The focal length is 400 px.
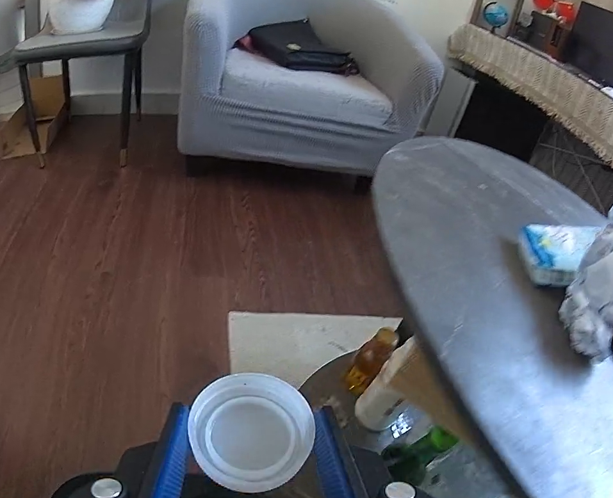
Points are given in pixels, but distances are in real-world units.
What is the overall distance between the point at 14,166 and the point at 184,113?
0.668 meters

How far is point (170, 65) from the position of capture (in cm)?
140.1

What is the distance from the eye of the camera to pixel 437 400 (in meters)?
0.313

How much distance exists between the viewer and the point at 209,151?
1.081 meters

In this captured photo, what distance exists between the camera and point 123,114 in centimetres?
107.0

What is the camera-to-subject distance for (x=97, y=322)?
0.704 metres

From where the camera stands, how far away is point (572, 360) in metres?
0.188

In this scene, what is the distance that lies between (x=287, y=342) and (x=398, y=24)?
1028 mm

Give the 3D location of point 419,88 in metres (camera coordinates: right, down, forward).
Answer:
(0.322, -0.456, 1.009)

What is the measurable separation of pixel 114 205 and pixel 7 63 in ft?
6.930

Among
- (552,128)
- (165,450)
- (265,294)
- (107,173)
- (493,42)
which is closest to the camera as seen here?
(165,450)

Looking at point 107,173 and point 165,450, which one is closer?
point 165,450

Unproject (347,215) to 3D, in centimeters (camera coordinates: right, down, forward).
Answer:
(12.7, -10.5, 121.0)

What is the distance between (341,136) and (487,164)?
2.413 feet

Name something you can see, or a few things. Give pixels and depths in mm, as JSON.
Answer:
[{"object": "table", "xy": [542, 403], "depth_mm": 156}, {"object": "lid", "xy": [251, 433], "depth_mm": 110}]

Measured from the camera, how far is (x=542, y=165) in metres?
1.581

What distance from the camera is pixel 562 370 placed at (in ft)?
0.584

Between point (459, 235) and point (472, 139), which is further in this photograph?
point (472, 139)
